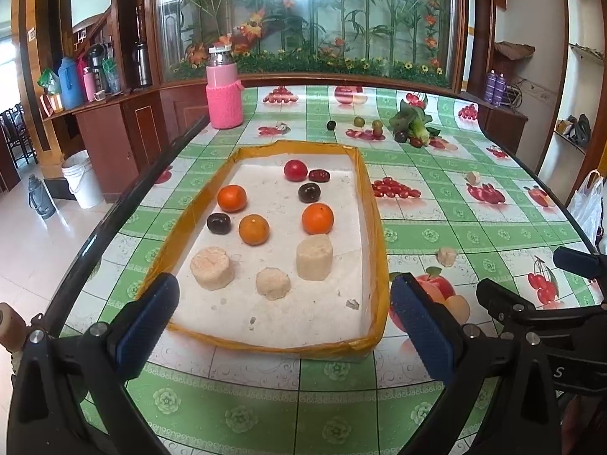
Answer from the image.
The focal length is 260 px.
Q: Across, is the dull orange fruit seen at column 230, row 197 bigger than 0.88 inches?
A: Yes
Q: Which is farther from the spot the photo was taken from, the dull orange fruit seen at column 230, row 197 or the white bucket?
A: The white bucket
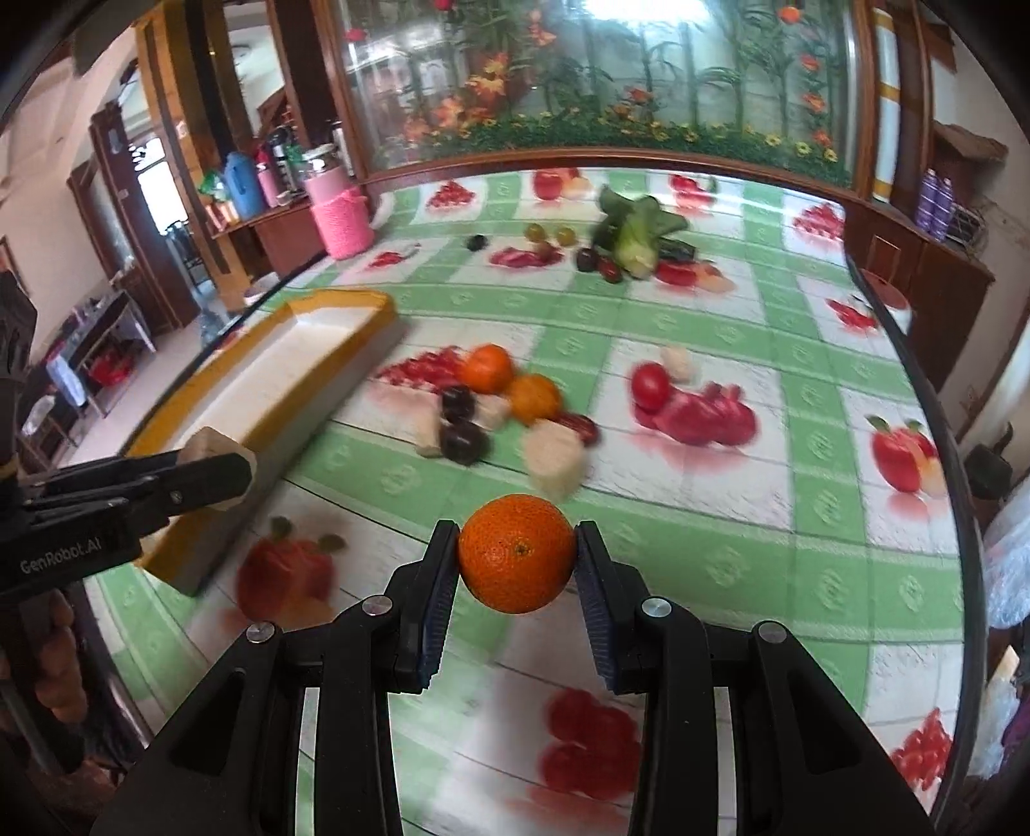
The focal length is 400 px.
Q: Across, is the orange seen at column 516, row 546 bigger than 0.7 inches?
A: Yes
